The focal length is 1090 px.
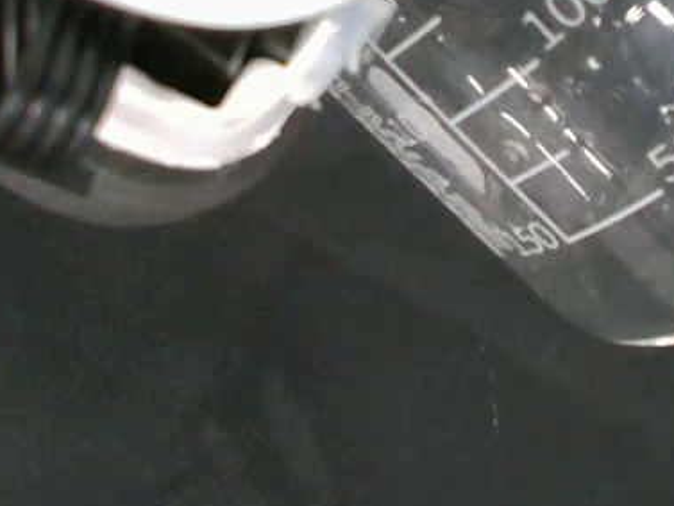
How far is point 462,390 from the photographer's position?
28.4 cm

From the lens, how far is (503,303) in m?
0.29

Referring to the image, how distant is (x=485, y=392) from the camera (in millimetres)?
287

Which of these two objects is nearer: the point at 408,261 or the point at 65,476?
the point at 65,476

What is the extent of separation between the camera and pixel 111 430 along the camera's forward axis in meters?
0.25

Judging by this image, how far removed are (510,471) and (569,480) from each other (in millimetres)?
19

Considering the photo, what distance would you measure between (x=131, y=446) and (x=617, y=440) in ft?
0.44

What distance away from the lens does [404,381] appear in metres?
0.28

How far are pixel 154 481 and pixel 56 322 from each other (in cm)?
4.3

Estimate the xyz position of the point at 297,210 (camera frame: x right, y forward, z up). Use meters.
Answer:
(-0.010, 0.270, 0.011)

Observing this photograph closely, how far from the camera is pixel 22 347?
245 mm

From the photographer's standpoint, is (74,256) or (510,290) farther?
(510,290)

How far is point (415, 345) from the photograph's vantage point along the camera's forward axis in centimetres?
28.0

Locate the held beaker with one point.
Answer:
(671,83)

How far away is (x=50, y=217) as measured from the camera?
24.8 centimetres

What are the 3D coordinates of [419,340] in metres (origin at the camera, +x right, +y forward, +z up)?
(0.021, 0.280, -0.023)

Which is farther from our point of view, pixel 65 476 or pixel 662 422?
pixel 662 422

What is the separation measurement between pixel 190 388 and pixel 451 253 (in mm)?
77
